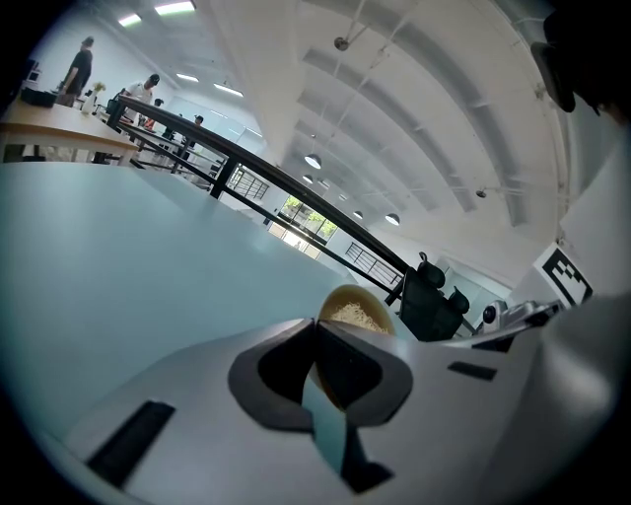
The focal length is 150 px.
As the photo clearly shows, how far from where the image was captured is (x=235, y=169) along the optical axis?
719 millimetres

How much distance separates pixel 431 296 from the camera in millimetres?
811

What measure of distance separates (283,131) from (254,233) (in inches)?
213.25

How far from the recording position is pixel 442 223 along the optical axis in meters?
3.767

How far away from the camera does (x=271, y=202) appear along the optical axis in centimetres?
663.2

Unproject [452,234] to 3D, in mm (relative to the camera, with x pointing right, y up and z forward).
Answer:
(4041, 447, 3457)

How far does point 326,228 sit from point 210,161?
5.065 m

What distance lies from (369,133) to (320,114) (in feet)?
4.865

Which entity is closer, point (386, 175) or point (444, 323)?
point (444, 323)

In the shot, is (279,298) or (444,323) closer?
(279,298)

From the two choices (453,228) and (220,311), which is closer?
(220,311)

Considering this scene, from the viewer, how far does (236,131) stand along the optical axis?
388.2cm

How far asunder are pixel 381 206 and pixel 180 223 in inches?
251.38

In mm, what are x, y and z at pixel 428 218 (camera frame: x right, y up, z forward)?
(3791, 1035, 4214)

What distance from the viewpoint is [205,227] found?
0.307 m

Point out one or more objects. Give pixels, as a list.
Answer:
- bowl (367, 300)
- scrubber (356, 317)

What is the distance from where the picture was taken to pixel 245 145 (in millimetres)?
4194

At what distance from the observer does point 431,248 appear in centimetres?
395.8
